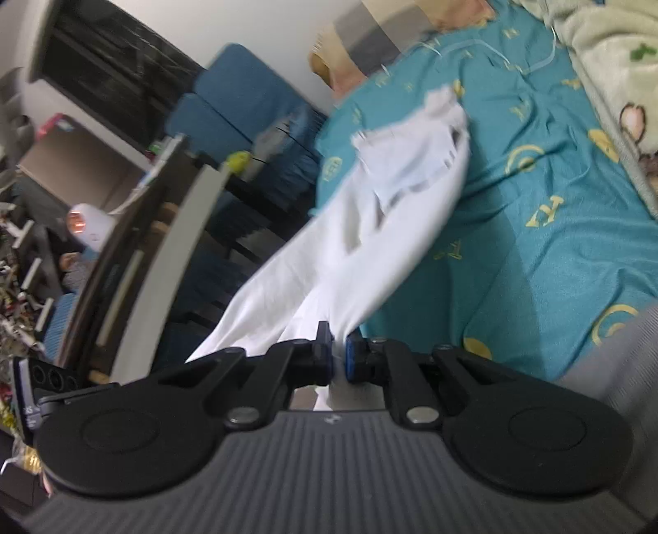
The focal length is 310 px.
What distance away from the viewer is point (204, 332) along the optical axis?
1.22 meters

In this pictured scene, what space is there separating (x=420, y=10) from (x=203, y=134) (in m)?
1.27

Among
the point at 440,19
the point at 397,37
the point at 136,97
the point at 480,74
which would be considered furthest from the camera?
the point at 136,97

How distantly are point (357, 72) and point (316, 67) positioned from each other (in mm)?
298

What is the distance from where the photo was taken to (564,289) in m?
0.26

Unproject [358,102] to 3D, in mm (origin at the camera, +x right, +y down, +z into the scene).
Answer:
(82, -508, 923)

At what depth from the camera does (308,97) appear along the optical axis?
146.3cm

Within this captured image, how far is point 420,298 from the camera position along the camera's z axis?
35.4 centimetres

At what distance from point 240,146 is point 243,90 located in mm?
316

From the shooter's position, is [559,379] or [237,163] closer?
[559,379]

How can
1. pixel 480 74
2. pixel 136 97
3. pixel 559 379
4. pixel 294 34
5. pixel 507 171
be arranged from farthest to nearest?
pixel 136 97
pixel 294 34
pixel 480 74
pixel 507 171
pixel 559 379

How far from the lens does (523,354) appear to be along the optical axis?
256mm

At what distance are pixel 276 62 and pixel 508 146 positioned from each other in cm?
132.4

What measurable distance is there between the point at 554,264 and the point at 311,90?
1480 mm

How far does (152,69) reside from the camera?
4.491 feet

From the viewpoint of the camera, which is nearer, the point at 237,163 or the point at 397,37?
the point at 397,37

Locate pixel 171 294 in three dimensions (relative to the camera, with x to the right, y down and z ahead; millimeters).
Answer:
(-421, 101, 712)

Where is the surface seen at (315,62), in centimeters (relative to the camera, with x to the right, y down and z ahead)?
(-8.4, -87.5, 118.9)

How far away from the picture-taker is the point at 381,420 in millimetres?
56

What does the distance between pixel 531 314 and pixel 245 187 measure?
985 mm

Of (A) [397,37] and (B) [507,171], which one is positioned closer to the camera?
(B) [507,171]

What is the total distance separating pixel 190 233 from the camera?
81.5cm

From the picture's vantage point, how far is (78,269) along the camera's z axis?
687mm
